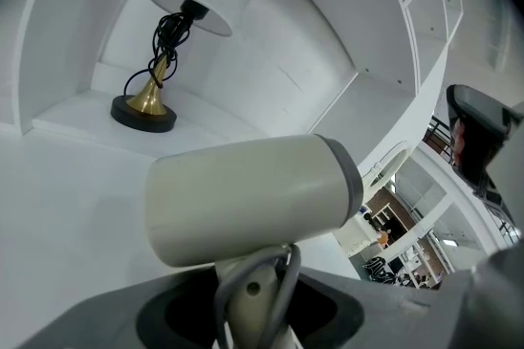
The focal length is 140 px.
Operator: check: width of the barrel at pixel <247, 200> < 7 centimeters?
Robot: yes
